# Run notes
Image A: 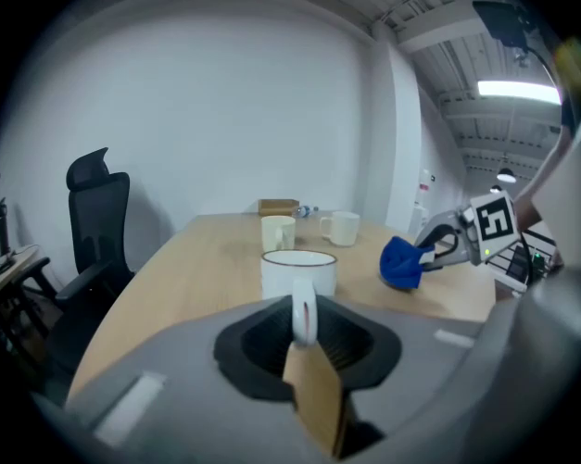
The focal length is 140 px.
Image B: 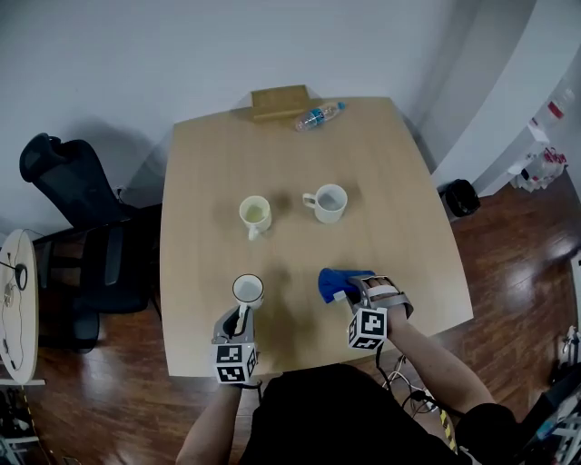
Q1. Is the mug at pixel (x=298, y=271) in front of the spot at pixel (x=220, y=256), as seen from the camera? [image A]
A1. Yes

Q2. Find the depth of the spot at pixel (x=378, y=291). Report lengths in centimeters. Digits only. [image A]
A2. 22.6

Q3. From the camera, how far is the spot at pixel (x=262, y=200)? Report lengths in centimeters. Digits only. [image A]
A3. 78.2

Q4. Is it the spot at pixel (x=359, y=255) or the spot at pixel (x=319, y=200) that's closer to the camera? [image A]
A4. spot at pixel (x=359, y=255)

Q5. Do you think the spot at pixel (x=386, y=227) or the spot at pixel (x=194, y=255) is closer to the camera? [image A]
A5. spot at pixel (x=194, y=255)

